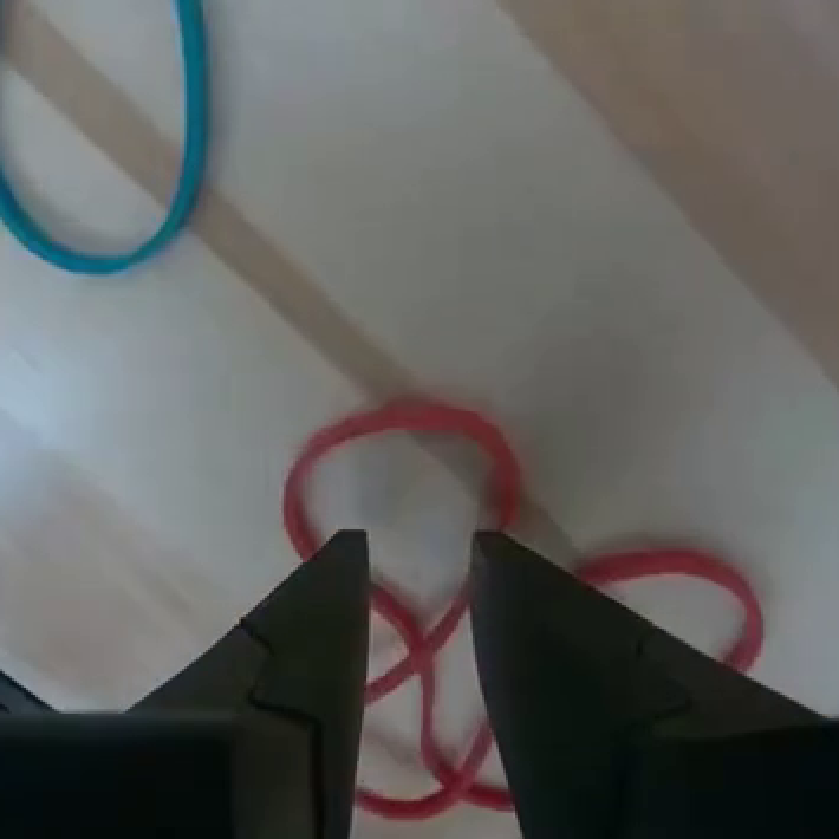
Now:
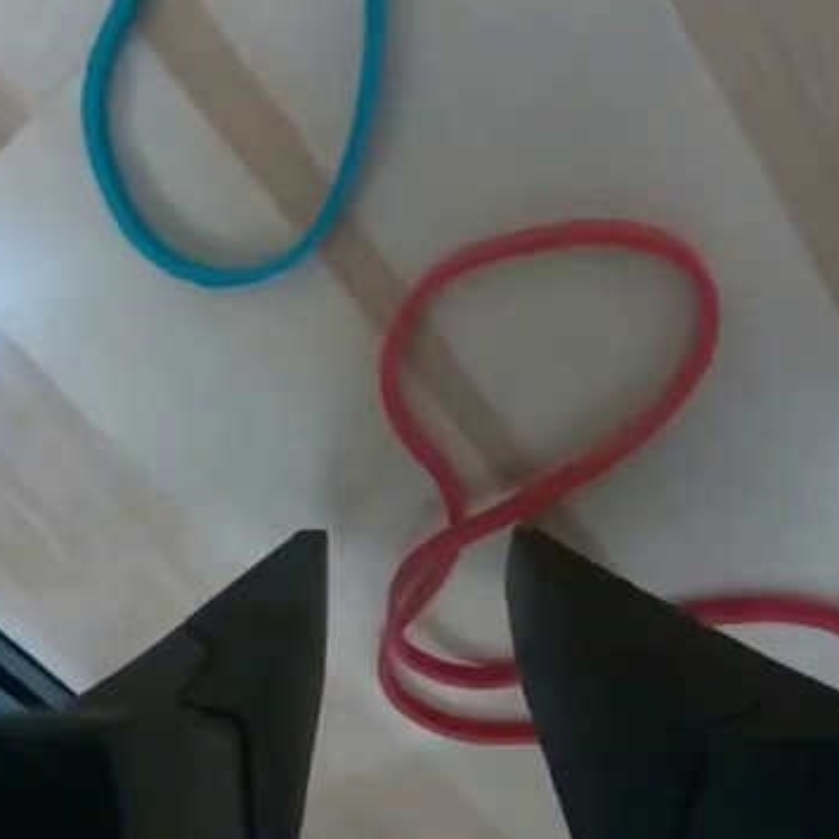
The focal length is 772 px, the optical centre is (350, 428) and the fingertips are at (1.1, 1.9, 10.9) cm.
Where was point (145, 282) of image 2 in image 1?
[48, 282]
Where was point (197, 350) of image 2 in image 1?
[104, 336]
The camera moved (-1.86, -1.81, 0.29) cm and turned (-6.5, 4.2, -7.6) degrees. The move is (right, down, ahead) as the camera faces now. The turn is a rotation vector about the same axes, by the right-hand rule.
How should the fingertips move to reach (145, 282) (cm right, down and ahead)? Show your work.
In image 1: (48, 282)
Lens distortion: small
Without the rotation = (48, 282) rotated by (6.5, -4.2, 7.6) degrees = (-1, 137)
Parallax in x = -1 − 145 = -146 px
Pixels from centre = -1 − 350 = -351 px
Depth = (focal length × move right − pixels from centre × move ahead) ÷ parallax = (772 × (-1.86) − (-351) × 0.29) ÷ (-146) = (-1435.92 − (-101.79)) ÷ (-146) = -1334.13 ÷ (-146) = 9.1 cm
Right of the camera = (x − centre x) × depth ÷ focal length = (145 − 350) × 9.1 ÷ 772 = -2.4 cm
Down from the camera = (y − centre y) × depth ÷ focal length = (282 − 428) × 9.1 ÷ 772 = -1.7 cm
From the fingertips = (right, down, depth) − fingertips = (-2.4, -1.7, 9.1) − (1.1, 1.9, 10.9) = (-3.5, -3.6, -1.8) cm
If I closed now, would that point be between the fingertips? no
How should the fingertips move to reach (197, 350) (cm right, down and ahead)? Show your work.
In image 1: (104, 336)
Lens distortion: small
Without the rotation = (104, 336) rotated by (6.5, -4.2, 7.6) degrees = (55, 205)
Parallax in y = 205 − 350 = -145 px
Pixels from centre = 205 − 428 = -223 px
Depth = (focal length × move down − pixels from centre × move ahead) ÷ parallax = (772 × (-1.81) − (-223) × 0.29) ÷ (-145) = (-1397.32 − (-64.67)) ÷ (-145) = -1332.65 ÷ (-145) = 9.2 cm
Right of the camera = (x − centre x) × depth ÷ focal length = (197 − 350) × 9.2 ÷ 772 = -1.8 cm
Down from the camera = (y − centre y) × depth ÷ focal length = (350 − 428) × 9.2 ÷ 772 = -0.9 cm
From the fingertips = (right, down, depth) − fingertips = (-1.8, -0.9, 9.2) − (1.1, 1.9, 10.9) = (-2.9, -2.8, -1.7) cm
If I closed now, would that point be between the fingertips? no
